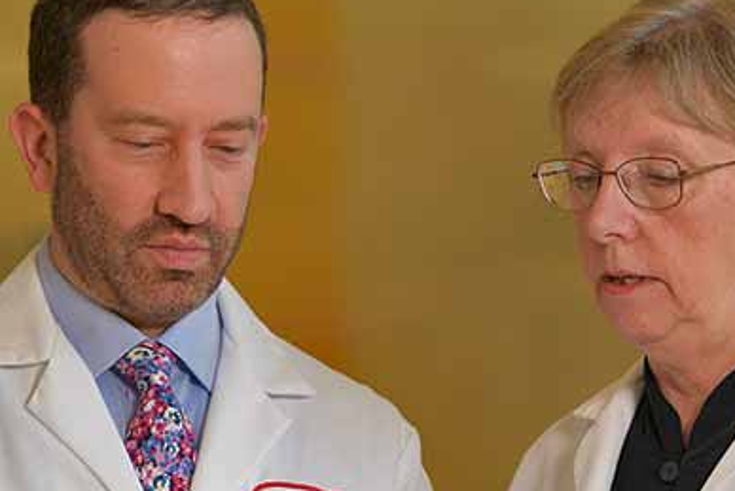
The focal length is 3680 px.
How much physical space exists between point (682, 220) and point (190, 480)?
25.4 inches

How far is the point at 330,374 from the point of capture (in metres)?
4.73

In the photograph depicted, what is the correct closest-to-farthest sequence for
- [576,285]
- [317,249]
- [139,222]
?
[139,222], [317,249], [576,285]

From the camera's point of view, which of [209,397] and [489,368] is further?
[489,368]

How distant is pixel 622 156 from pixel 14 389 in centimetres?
75

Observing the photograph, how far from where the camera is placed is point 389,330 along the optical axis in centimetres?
957

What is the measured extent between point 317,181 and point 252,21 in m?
4.66

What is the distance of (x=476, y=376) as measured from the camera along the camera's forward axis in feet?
33.3

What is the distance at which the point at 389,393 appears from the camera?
9.63m

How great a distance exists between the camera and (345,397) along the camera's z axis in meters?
4.64

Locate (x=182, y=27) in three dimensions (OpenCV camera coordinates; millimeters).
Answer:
(-210, -248, 4190)

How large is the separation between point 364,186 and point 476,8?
0.85m

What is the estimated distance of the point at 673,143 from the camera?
4.16m

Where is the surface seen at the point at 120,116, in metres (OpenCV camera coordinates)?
(-0.28, -0.15, 4.16)

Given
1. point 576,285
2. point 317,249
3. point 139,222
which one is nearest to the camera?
point 139,222

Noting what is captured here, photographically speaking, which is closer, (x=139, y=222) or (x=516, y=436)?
(x=139, y=222)

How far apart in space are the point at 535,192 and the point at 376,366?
3.06 ft

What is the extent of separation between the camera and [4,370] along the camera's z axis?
431 centimetres

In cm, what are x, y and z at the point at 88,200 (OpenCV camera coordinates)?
(-32, -5, 421)

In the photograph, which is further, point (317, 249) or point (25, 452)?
point (317, 249)

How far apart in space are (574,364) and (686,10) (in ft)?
20.8

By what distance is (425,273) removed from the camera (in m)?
9.80

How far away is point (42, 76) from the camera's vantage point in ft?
14.2
